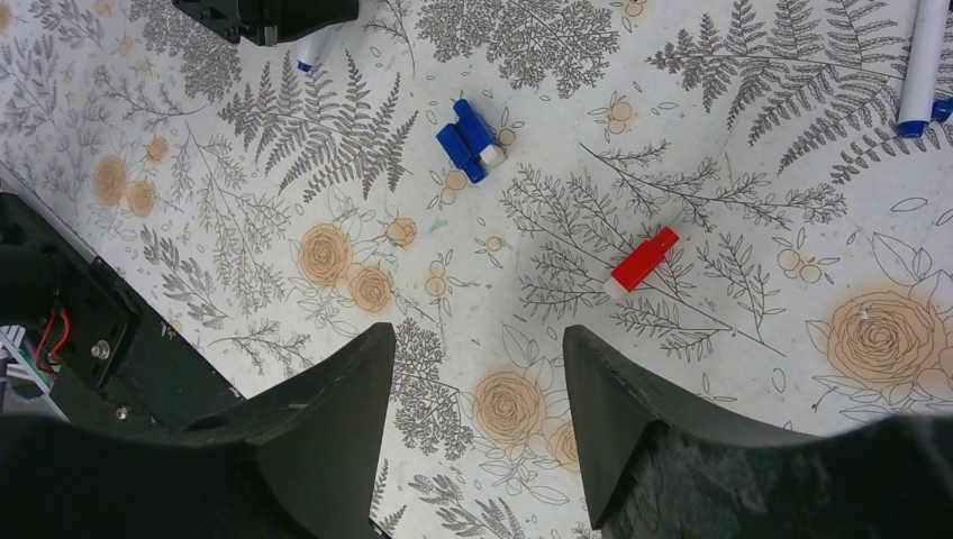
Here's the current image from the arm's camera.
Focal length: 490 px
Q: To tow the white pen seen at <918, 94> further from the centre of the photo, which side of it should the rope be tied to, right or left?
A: right
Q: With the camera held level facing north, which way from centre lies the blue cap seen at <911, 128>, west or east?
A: east
